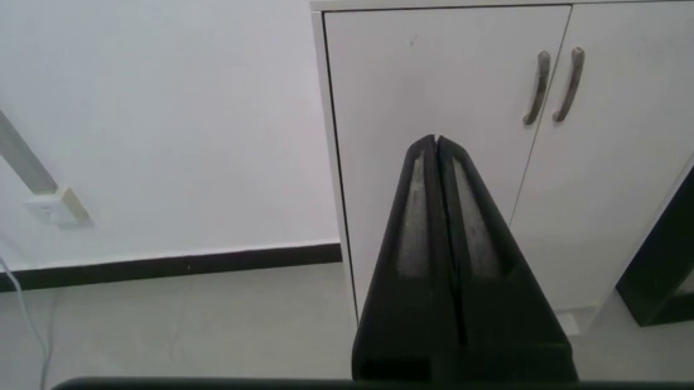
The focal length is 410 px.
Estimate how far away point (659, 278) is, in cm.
74.6
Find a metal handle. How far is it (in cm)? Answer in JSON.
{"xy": [578, 56], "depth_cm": 37.0}
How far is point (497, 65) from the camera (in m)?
0.369
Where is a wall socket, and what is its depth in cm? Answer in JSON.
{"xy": [57, 207], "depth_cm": 69.8}
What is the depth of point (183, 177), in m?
0.715
